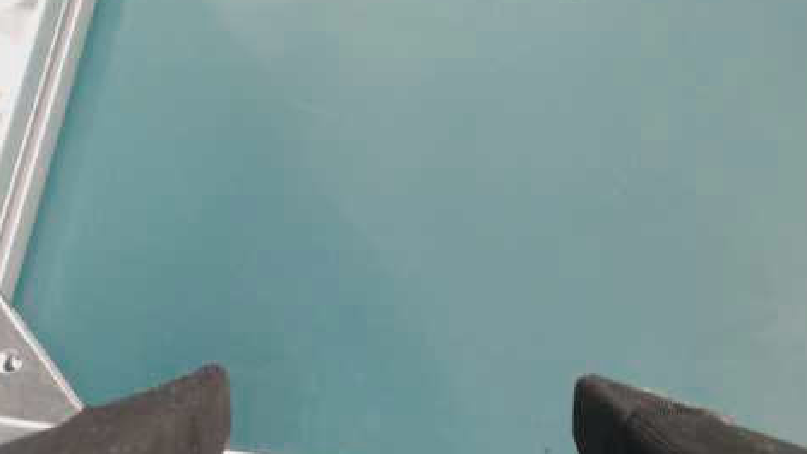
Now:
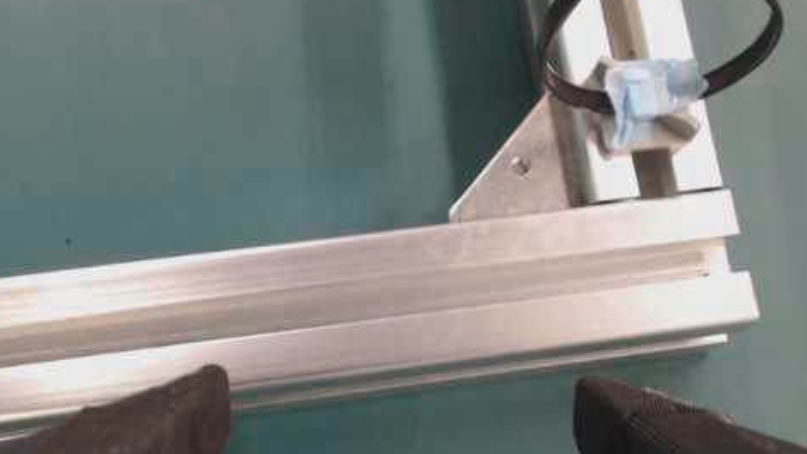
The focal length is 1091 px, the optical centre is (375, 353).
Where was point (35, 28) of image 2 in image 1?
[553, 222]
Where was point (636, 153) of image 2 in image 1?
out of view
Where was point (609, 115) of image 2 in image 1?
out of view
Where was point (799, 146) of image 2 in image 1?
out of view
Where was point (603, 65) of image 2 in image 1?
out of view
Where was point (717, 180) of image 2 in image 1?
out of view
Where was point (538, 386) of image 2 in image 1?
out of view
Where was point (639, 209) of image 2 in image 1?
out of view
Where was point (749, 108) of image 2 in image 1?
out of view
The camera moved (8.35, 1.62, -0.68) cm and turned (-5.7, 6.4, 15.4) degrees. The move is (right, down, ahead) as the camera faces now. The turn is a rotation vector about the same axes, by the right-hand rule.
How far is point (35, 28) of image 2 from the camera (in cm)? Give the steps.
In image 1: (553, 222)
Lens distortion: small
With the camera's turn undone = (553, 222) rotated by (5.7, -6.4, -15.4) degrees = (377, 86)
Parallax in x = 377 - 35 = 342 px
Pixels from centre = 377 - 375 = 2 px
Depth = (focal length * move right - pixels from centre * move ahead) / parallax = (1091 * 8.35 - 2 * (-0.68)) / 342 = (9109.85 - (-1.36)) / 342 = 9111.21 / 342 = 26.6 cm
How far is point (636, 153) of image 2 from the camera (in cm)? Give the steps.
In image 1: out of view, so can't triangulate
Estimated depth ≈ 23.6 cm
